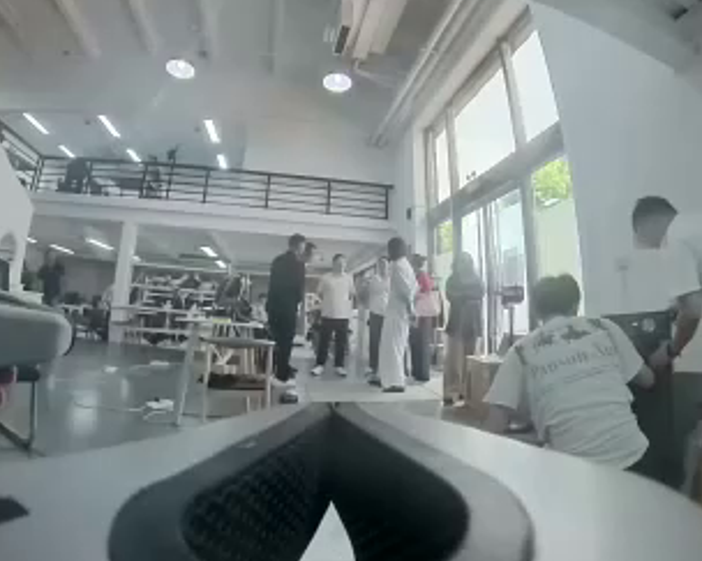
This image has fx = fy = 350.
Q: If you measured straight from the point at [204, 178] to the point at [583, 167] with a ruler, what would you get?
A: Around 618 centimeters.
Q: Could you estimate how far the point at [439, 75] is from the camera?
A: Around 464 centimeters.
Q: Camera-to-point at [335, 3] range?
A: Around 400 centimeters.
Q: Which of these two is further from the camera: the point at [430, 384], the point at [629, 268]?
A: The point at [430, 384].
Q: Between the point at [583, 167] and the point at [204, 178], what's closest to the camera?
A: The point at [583, 167].
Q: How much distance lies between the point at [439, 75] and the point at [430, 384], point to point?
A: Around 438 centimeters.
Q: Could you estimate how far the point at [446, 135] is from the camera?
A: Around 508 centimeters.
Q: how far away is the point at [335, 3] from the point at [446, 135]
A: Around 261 centimeters.
